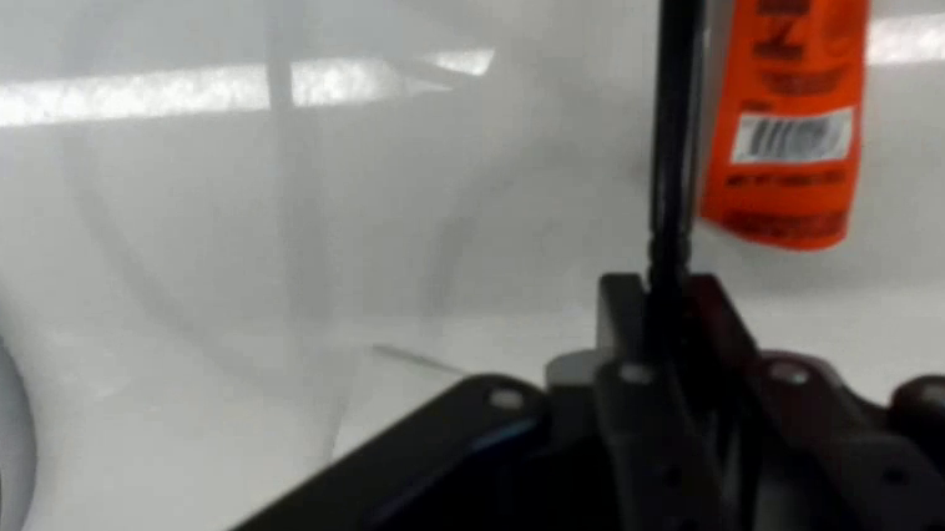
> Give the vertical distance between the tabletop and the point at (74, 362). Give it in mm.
0mm
